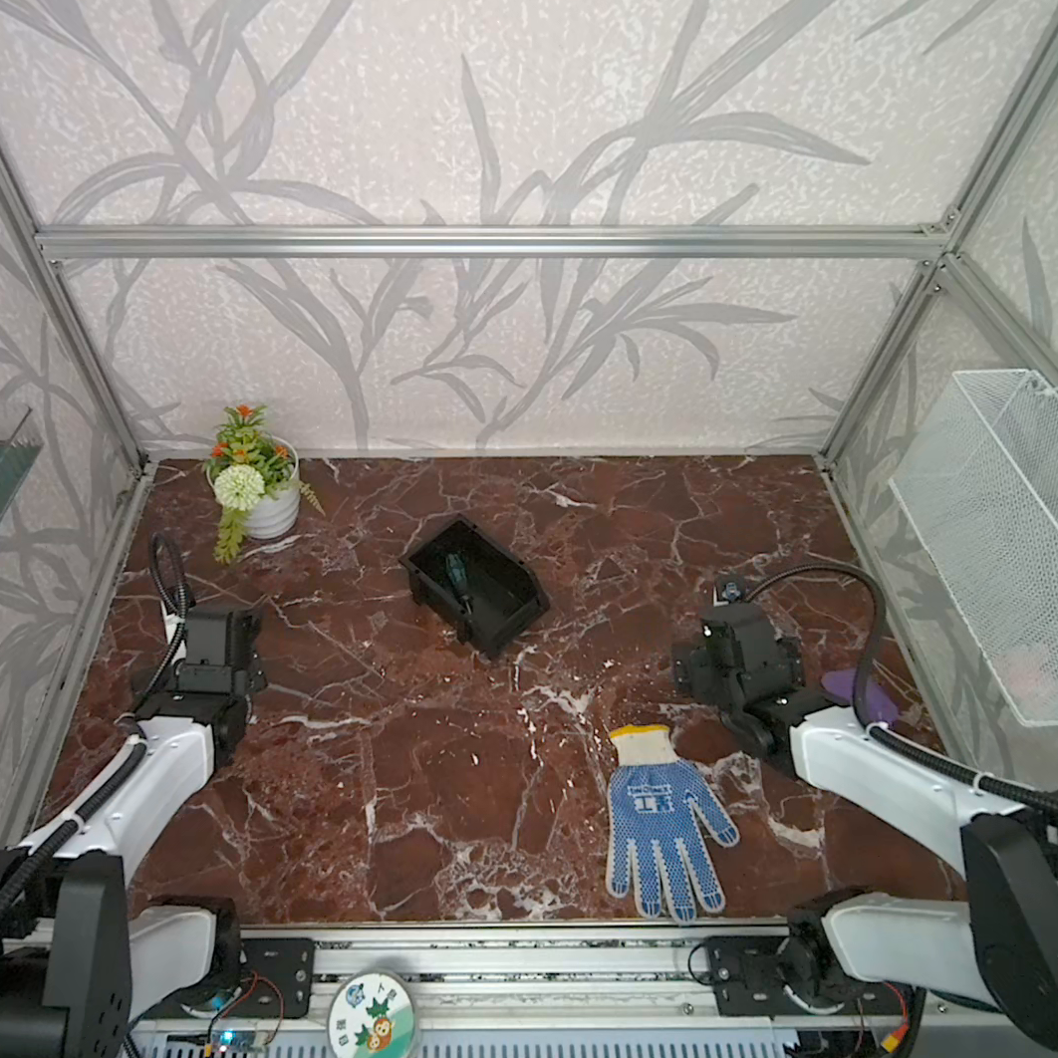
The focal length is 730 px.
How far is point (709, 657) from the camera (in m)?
0.739
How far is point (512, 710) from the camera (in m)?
0.950
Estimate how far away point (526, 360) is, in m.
1.144
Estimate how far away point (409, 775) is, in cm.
89.2
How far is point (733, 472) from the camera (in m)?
1.224
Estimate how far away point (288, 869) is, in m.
0.826
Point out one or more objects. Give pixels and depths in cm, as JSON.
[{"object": "potted artificial plant", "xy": [251, 473], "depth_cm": 99.0}, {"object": "blue dotted work glove", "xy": [660, 806], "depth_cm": 86.1}]
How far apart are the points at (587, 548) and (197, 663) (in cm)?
62.1
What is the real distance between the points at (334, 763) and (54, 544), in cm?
52.2
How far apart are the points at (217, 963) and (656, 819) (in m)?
0.493
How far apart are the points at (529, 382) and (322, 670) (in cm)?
55.5
